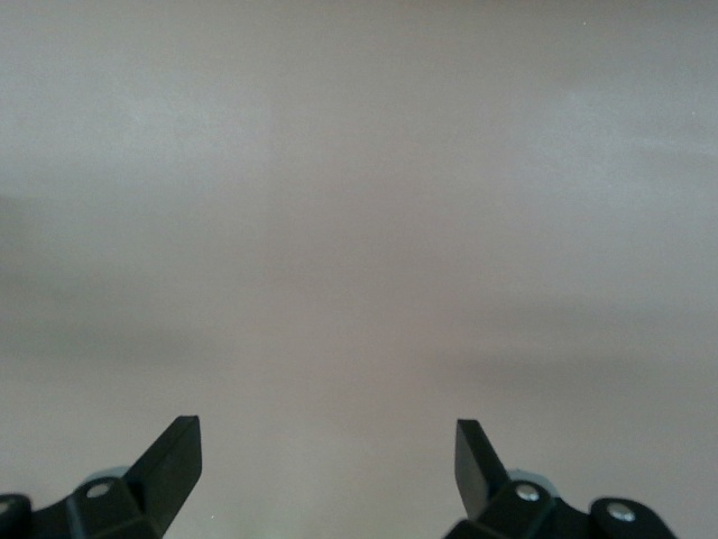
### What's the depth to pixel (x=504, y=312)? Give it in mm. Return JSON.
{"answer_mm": 565}

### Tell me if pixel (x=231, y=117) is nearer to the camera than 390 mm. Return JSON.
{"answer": false}

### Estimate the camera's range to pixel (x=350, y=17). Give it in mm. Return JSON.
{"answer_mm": 510}

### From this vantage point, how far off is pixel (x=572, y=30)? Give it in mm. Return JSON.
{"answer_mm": 507}

